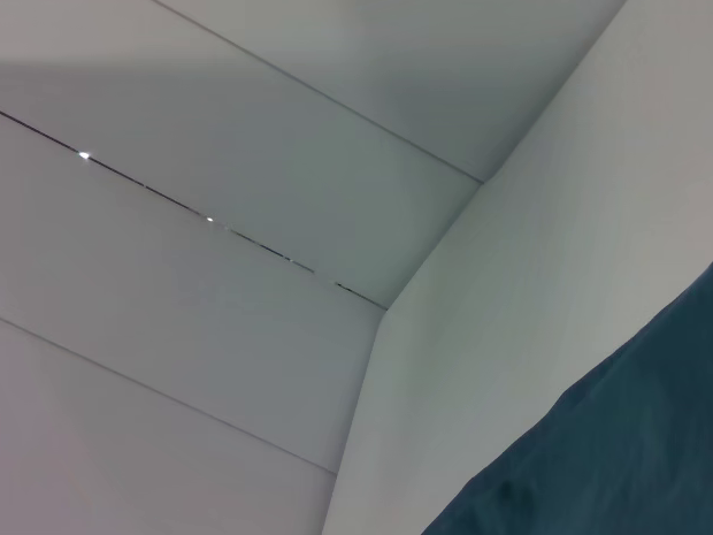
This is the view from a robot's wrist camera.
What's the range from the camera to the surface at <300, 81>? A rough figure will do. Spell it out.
one hundred eighteen centimetres
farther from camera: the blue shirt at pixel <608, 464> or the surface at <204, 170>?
the surface at <204, 170>
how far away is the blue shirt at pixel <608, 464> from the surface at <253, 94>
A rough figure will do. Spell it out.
ninety-four centimetres
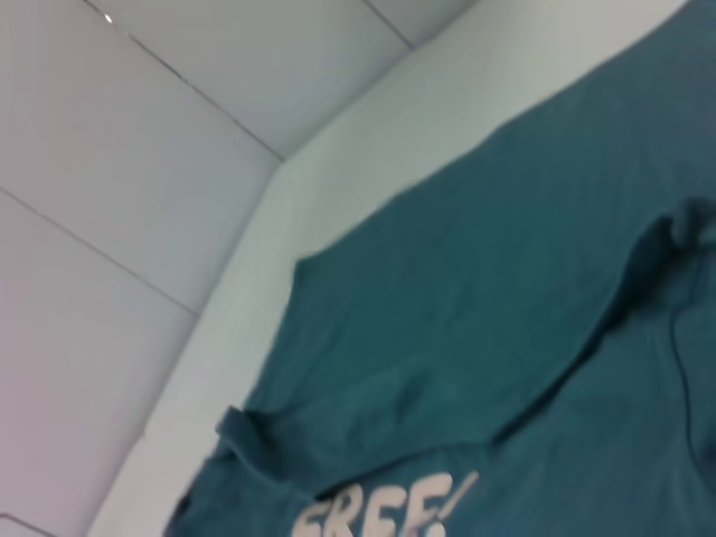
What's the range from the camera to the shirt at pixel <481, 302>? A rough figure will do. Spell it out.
forty-nine centimetres
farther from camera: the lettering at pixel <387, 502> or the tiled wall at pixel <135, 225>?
the tiled wall
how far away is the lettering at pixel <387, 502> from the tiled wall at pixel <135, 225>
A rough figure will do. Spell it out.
eighty-four centimetres
